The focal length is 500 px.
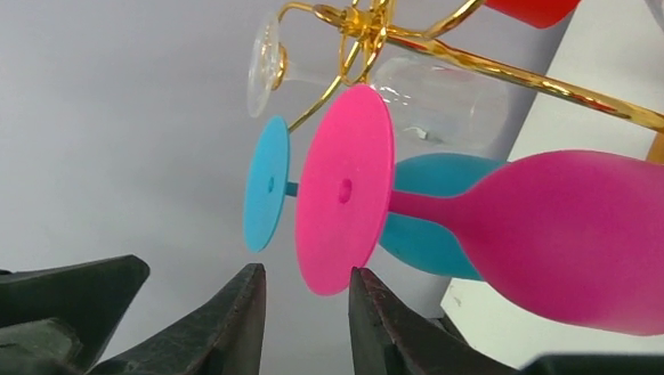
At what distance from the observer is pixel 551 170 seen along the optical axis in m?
0.20

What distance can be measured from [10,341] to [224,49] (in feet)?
1.23

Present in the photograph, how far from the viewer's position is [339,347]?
2.264 ft

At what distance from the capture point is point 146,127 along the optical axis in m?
0.49

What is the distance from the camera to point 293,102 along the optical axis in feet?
1.71

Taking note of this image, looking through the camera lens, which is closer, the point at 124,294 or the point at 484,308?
the point at 124,294

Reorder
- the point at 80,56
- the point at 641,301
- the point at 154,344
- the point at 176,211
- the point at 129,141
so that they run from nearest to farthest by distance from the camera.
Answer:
the point at 154,344 → the point at 641,301 → the point at 80,56 → the point at 129,141 → the point at 176,211

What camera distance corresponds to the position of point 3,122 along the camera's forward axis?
456 millimetres

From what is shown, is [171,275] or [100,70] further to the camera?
[171,275]

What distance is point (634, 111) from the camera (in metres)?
0.30

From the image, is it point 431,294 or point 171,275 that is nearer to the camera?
point 171,275

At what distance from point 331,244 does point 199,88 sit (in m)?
0.36

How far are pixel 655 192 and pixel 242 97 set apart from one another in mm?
388

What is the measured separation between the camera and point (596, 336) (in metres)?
0.46

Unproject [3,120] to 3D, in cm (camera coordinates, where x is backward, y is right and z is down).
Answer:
(-45.5, -30.8, -6.3)

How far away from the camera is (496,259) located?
200 mm

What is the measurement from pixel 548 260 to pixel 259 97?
20.6cm

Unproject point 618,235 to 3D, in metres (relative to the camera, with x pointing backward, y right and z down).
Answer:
(-0.195, 0.112, 0.019)

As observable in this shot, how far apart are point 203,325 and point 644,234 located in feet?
0.59

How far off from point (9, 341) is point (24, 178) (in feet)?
1.25

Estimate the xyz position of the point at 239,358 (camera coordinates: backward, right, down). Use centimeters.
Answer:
(-9.1, -1.8, 3.2)

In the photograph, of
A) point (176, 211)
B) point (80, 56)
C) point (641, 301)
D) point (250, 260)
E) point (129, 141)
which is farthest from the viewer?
point (250, 260)

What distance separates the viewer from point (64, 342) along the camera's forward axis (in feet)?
0.53
